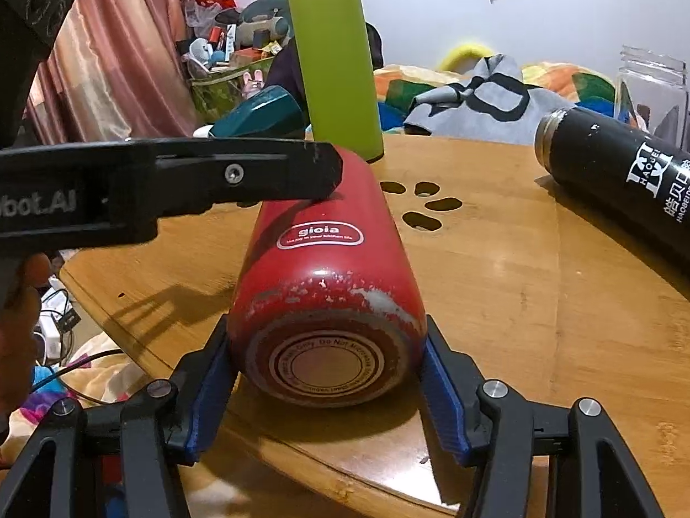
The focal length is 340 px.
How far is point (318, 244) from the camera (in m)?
0.095
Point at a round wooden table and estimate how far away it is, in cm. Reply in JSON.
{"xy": [578, 290], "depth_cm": 13.4}
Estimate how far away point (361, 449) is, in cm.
9.9
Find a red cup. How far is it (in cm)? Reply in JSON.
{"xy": [324, 269], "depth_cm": 8.7}
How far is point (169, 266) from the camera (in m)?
0.217
